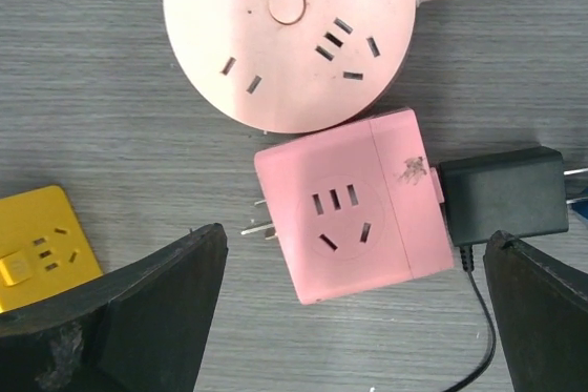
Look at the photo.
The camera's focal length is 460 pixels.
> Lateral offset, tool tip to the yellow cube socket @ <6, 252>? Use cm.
Left: 14.4 centimeters
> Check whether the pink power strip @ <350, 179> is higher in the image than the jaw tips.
Yes
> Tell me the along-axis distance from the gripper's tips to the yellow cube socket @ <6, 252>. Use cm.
1.6 centimeters
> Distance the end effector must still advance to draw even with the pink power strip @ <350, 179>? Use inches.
0.8 inches
